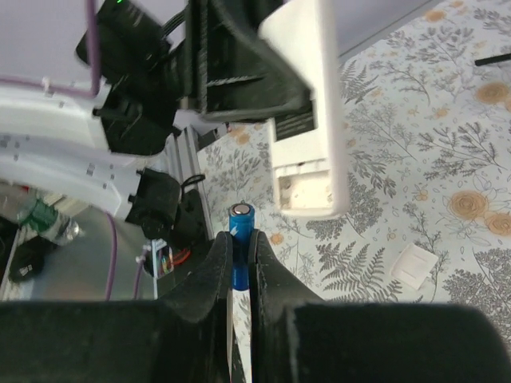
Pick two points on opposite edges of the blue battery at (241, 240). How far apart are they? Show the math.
Physical span ≈ 3.5 cm
Edges: (241, 203), (241, 290)
Span in pixels = 290 - 203 = 87 px
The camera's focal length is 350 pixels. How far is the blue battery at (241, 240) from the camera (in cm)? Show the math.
Distance = focal length · physical span / span in pixels = 350 · 3.5 / 87 = 14.1 cm
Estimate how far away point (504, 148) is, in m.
0.424
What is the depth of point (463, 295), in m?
0.362
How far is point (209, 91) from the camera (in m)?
0.239
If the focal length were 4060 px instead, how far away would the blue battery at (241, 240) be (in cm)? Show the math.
Distance = focal length · physical span / span in pixels = 4060 · 3.5 / 87 = 163.3 cm
